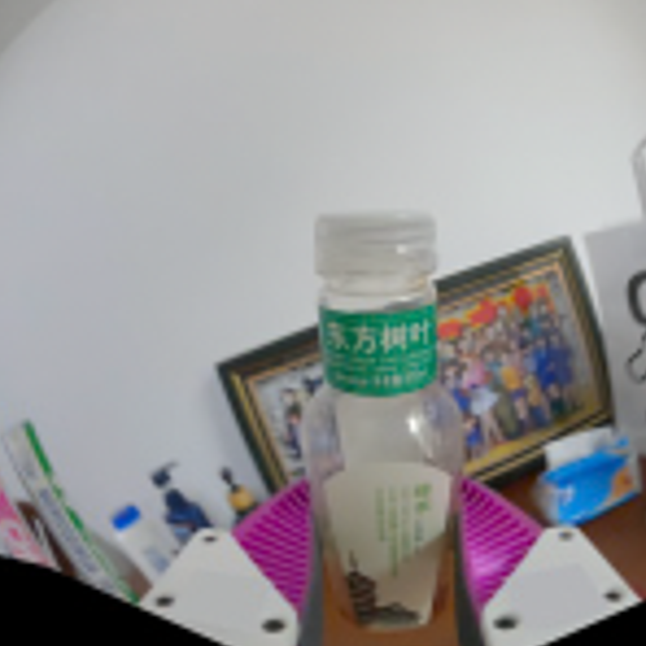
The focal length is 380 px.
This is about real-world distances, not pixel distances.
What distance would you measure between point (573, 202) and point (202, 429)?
79.3 cm

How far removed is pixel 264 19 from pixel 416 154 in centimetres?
45.2

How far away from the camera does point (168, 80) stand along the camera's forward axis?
1.999 ft

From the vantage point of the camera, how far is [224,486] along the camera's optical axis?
0.650m

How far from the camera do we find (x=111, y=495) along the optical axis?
67.4 cm

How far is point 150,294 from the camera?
0.633m

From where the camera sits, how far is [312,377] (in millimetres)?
577

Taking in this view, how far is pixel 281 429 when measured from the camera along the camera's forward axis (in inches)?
22.67

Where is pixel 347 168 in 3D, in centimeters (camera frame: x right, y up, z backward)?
(3.3, 25.6, -59.4)

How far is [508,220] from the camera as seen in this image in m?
0.579

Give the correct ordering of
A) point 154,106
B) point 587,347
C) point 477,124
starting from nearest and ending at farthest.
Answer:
point 587,347 → point 477,124 → point 154,106

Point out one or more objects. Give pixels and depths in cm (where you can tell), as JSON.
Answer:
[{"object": "clear plastic water bottle", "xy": [381, 412]}, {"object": "plain white wall", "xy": [290, 63], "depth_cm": 58.9}, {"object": "white screw cap", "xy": [368, 246]}]

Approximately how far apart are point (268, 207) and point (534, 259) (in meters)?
0.437

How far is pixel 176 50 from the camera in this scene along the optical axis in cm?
60.4

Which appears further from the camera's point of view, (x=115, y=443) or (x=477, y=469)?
(x=115, y=443)

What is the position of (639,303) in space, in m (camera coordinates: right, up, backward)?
(0.394, 0.028, -0.358)

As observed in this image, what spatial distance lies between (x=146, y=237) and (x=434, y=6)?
73.2cm

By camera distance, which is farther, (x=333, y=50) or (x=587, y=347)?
(x=333, y=50)
